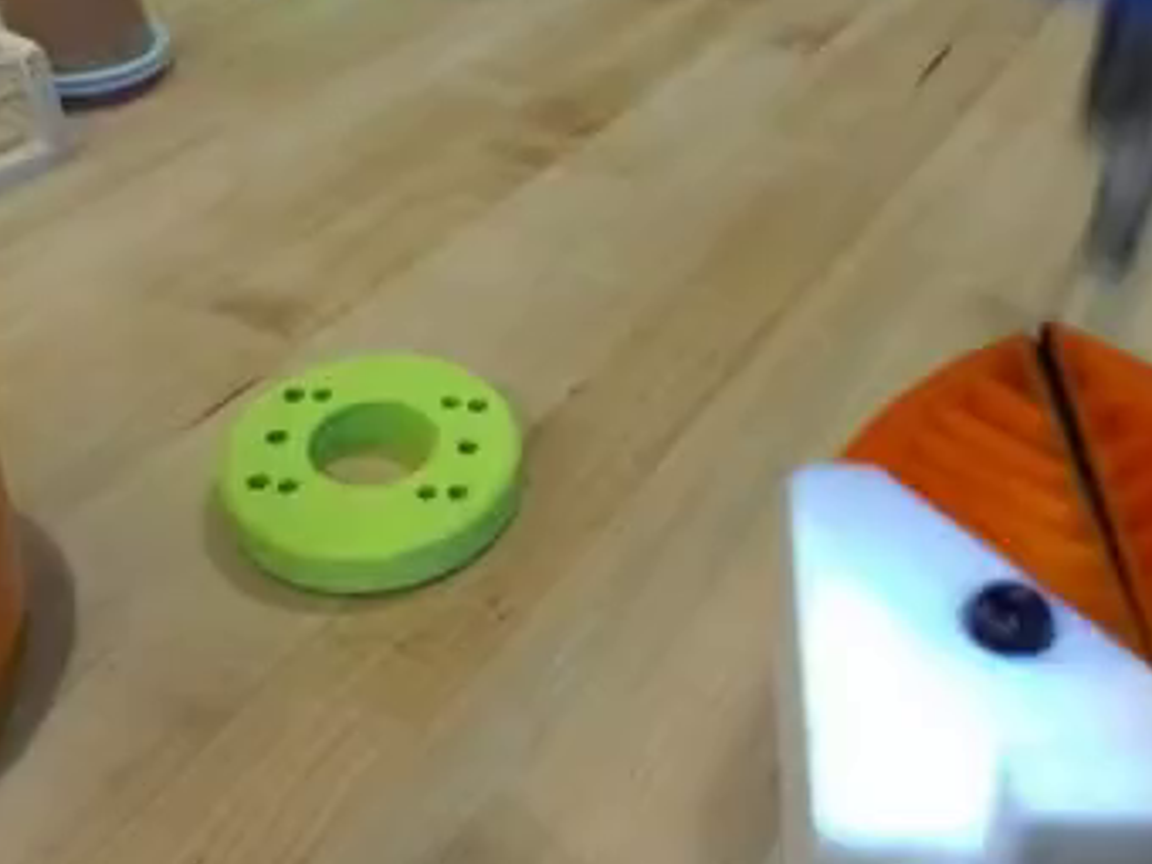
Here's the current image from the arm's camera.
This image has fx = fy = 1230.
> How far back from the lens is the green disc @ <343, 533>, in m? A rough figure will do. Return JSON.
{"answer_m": 0.34}
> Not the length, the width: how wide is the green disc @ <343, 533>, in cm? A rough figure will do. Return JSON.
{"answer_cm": 8}
